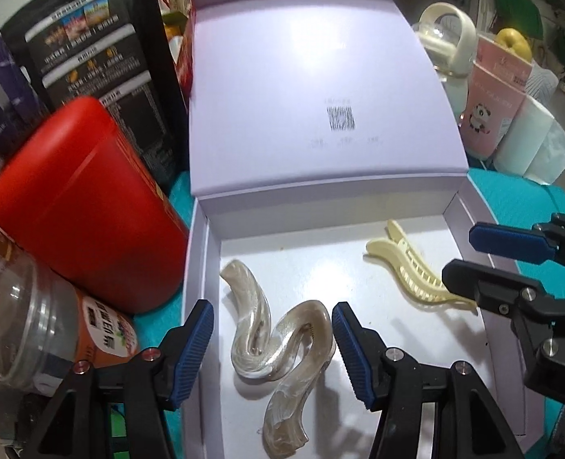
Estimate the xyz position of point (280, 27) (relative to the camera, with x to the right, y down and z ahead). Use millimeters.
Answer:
(1, -184, 173)

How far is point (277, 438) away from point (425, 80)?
286 mm

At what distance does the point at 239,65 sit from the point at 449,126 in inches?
7.15

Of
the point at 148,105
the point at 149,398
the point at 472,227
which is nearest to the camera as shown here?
the point at 149,398

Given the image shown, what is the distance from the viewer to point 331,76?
168mm

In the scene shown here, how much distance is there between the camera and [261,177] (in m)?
0.165

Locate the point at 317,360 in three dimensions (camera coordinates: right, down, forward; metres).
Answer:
(0.020, 0.070, 0.121)

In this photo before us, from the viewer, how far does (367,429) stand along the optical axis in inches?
4.68

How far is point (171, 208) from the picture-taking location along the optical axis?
0.181 m

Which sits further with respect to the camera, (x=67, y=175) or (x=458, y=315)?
(x=458, y=315)

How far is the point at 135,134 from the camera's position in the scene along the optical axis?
18.0 centimetres

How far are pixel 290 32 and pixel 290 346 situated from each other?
0.244 meters

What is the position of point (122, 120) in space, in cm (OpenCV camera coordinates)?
(-13.3, -9.4, 16.5)

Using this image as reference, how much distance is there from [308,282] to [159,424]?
5.88 inches

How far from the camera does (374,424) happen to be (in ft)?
0.395

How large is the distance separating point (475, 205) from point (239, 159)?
0.190 m

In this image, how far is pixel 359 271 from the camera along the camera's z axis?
18.6cm

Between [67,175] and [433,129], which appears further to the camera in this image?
[433,129]

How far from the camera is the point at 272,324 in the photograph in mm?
166

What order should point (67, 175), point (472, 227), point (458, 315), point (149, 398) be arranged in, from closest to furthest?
point (149, 398) → point (67, 175) → point (472, 227) → point (458, 315)

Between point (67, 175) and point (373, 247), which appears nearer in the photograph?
point (67, 175)

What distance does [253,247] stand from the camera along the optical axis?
0.665 ft

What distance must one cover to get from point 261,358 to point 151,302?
0.103 meters
